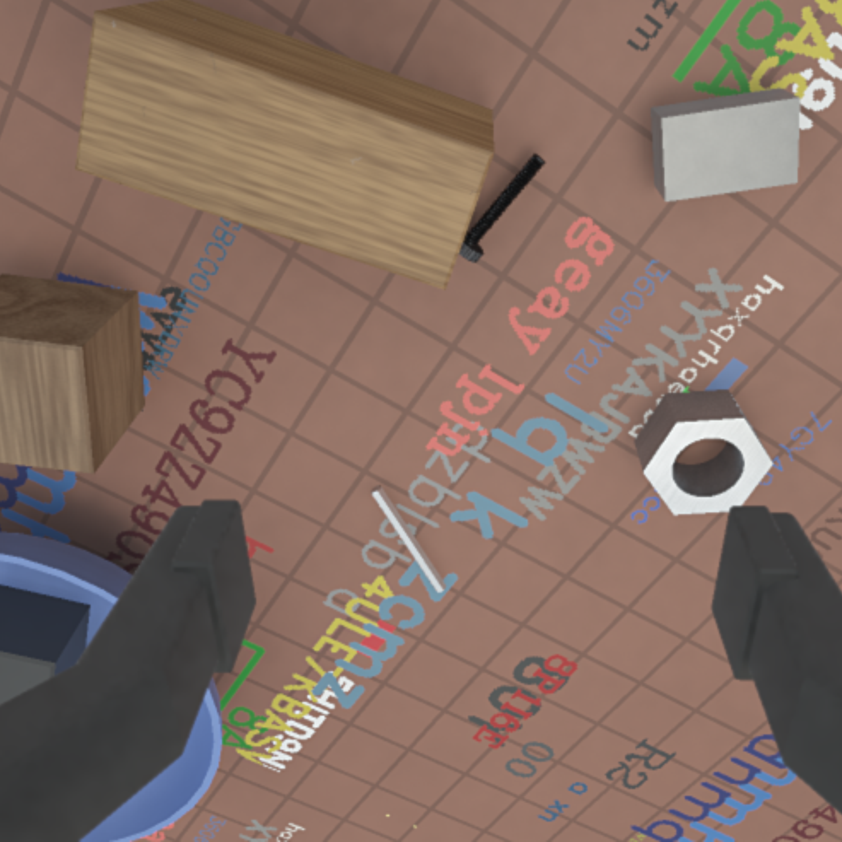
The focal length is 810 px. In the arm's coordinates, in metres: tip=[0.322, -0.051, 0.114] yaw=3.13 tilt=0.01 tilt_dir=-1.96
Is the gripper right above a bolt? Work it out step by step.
Bolt: at (497, 209)
Going straight down, the gripper lands at: (484, 233)
Error right in the image ≈ 0.005 m
Error up in the image ≈ 0.010 m
Image right, in the arm's axes = (cos(yaw), sin(yaw)) = (cos(3.13), sin(3.13)) = (-1.000, 0.012)
Image up, in the arm's axes = (-sin(yaw), cos(yaw)) = (-0.012, -1.000)
Move = error right · image right + error up · image up = 0.005 · (-1.000, 0.012) + 0.010 · (-0.012, -1.000) = (-0.005, -0.010) m
Target = tip + move = (0.322, -0.051) + (-0.005, -0.010) = (0.317, -0.061) m
Length of the move = √((-0.005)² + (-0.010)²) = 0.011 m
Lined up (within 0.02 m)? 0.011 < 0.02, so yes
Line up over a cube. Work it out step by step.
Cube: at (65, 371)
Going straight down, the gripper lands at: (484, 233)
Error right in the image ≈ -0.122 m
Error up in the image ≈ -0.028 m
Image right, in the arm's axes = (cos(yaw), sin(yaw)) = (cos(3.13), sin(3.13)) = (-1.000, 0.012)
Image up, in the arm's axes = (-sin(yaw), cos(yaw)) = (-0.012, -1.000)
Move = error right · image right + error up · image up = -0.122 · (-1.000, 0.012) + (-0.028) · (-0.012, -1.000) = (0.122, 0.027) m
Target = tip + move = (0.322, -0.051) + (0.122, 0.027) = (0.444, -0.024) m
Length of the move = √(0.122² + 0.027²) = 0.125 m
Already lined up (within 0.02 m)? 0.125 ≥ 0.02, so no
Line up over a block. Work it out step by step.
Block: at (282, 135)
Going straight down, the gripper lands at: (484, 233)
Error right in the image ≈ -0.048 m
Error up in the image ≈ 0.043 m
Image right, in the arm's axes = (cos(yaw), sin(yaw)) = (cos(3.13), sin(3.13)) = (-1.000, 0.012)
Image up, in the arm's axes = (-sin(yaw), cos(yaw)) = (-0.012, -1.000)
Move = error right · image right + error up · image up = -0.048 · (-1.000, 0.012) + 0.043 · (-0.012, -1.000) = (0.047, -0.044) m
Target = tip + move = (0.322, -0.051) + (0.047, -0.044) = (0.369, -0.095) m
Length of the move = √(0.047² + (-0.044)²) = 0.064 m
Already lined up (within 0.02 m)? 0.064 ≥ 0.02, so no
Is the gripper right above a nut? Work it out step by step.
Nut: at (711, 475)
Going straight down, the gripper lands at: (484, 233)
Error right in the image ≈ 0.084 m
Error up in the image ≈ -0.088 m
Image right, in the arm's axes = (cos(yaw), sin(yaw)) = (cos(3.13), sin(3.13)) = (-1.000, 0.012)
Image up, in the arm's axes = (-sin(yaw), cos(yaw)) = (-0.012, -1.000)
Move = error right · image right + error up · image up = 0.084 · (-1.000, 0.012) + (-0.088) · (-0.012, -1.000) = (-0.083, 0.089) m
Target = tip + move = (0.322, -0.051) + (-0.083, 0.089) = (0.239, 0.038) m
Length of the move = √((-0.083)² + 0.089²) = 0.122 m
Lined up (within 0.02 m)? 0.122 ≥ 0.02, so no
